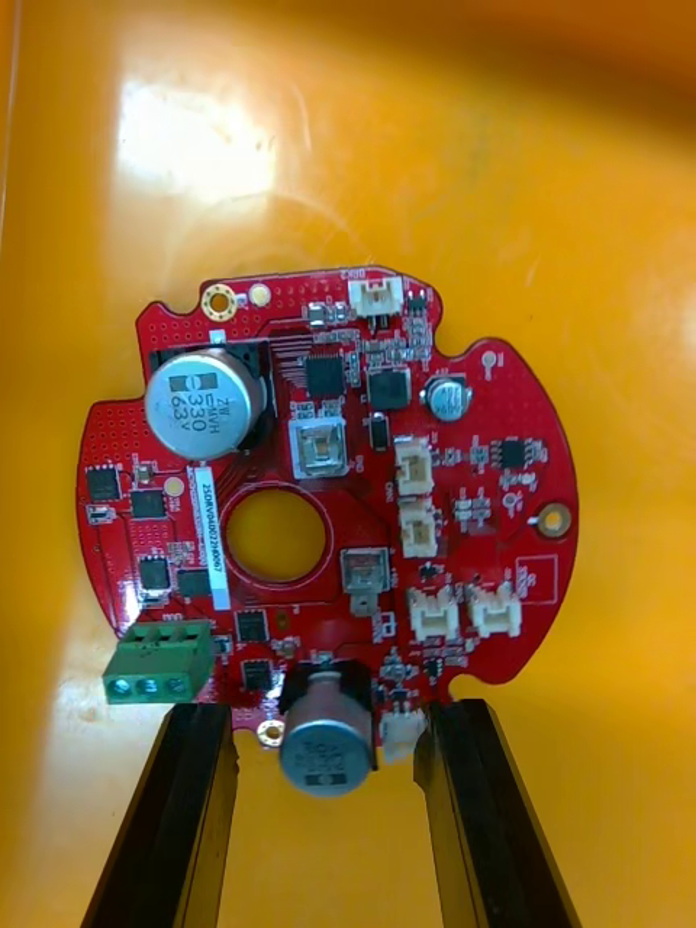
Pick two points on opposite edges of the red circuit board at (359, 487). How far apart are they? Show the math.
Actual span ~ 9.0 cm
Opposite edges: (78, 523), (570, 461)
Span in pixels = sqrt((570 - 78)**2 + (523 - 461)**2) = 496 px
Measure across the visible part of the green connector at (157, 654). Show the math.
Actual span ~ 1.4 cm
Opposite edges: (157, 623), (159, 703)
Span in pixels = sqrt((159 - 157)**2 + (703 - 623)**2) = 80 px
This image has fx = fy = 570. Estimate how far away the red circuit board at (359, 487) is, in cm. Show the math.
Distance from the camera = focal length * actual span / span in pixels = 570 * 9.0 / 496 = 10.3 cm
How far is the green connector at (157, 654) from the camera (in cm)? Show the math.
Distance from the camera = focal length * actual span / span in pixels = 570 * 1.4 / 80 = 10.0 cm
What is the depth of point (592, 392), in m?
0.11
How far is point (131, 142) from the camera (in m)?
0.10
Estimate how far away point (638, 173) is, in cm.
10.5
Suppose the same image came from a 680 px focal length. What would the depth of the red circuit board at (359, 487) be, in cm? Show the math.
Distance from the camera = focal length * actual span / span in pixels = 680 * 9.0 / 496 = 12.3 cm
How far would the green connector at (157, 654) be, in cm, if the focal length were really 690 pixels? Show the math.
Distance from the camera = focal length * actual span / span in pixels = 690 * 1.4 / 80 = 12.1 cm
